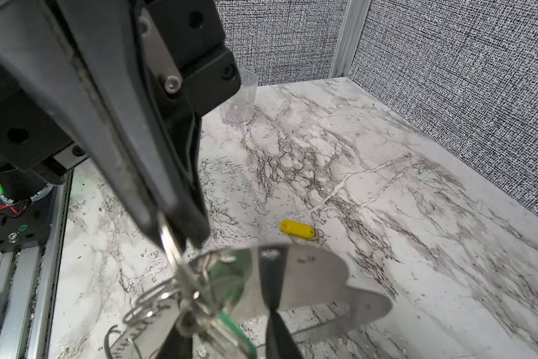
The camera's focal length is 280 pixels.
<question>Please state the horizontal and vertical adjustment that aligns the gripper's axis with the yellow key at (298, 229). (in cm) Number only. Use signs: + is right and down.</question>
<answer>[10.0, 16.9]</answer>
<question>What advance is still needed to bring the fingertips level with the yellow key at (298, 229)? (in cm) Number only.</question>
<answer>26.1</answer>
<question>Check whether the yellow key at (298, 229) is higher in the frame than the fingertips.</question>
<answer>yes</answer>
